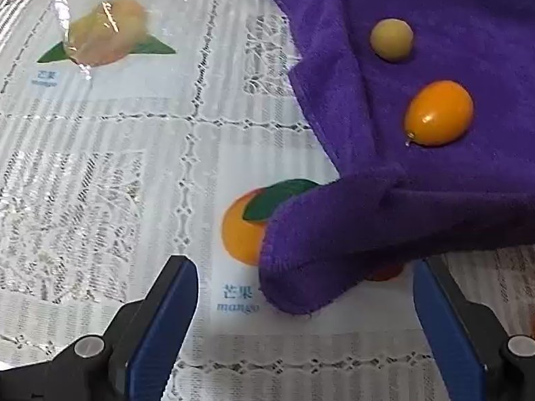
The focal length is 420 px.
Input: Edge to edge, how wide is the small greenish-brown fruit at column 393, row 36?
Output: 1.0 in
